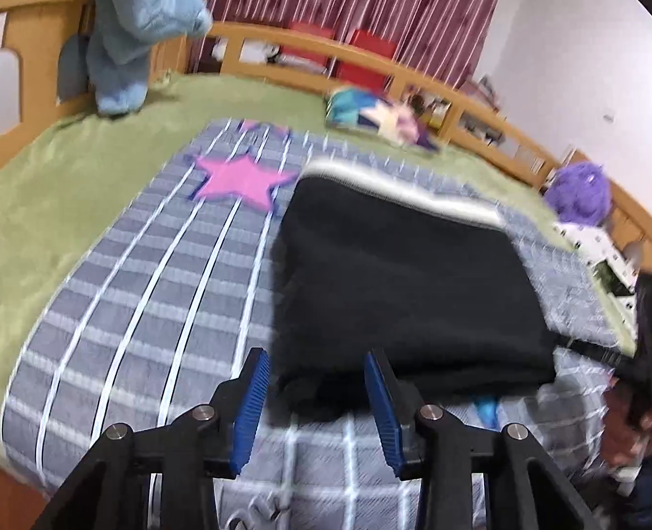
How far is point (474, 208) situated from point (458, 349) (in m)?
0.277

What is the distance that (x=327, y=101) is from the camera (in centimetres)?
92.3

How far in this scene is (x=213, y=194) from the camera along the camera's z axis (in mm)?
356

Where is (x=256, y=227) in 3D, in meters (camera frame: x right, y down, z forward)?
(-0.079, -0.043, 0.330)

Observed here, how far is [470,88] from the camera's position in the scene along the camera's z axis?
1958 mm

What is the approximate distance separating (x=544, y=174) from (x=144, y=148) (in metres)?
1.759

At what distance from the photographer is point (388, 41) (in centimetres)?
186.3

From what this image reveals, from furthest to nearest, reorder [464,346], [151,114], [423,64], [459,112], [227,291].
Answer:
[423,64] → [459,112] → [151,114] → [227,291] → [464,346]

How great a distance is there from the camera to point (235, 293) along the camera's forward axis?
249 millimetres

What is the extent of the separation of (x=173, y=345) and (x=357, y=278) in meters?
0.157

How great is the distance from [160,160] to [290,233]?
0.280 meters

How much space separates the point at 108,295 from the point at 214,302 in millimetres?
95

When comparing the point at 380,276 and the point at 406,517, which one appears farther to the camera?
the point at 380,276

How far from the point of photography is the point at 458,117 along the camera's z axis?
109.3cm

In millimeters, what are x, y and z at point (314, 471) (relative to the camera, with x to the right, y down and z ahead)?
(-7, 133, 160)

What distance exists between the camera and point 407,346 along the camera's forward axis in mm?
202

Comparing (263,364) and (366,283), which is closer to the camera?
(263,364)

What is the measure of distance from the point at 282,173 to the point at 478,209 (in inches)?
12.04

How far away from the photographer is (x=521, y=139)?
44.71 inches

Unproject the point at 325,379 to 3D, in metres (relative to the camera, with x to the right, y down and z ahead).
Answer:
(0.000, 0.073, 0.181)

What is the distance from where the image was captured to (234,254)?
28.5cm

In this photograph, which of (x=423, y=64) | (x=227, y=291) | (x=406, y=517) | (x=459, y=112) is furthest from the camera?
(x=423, y=64)

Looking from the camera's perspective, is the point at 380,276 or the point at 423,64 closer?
the point at 380,276
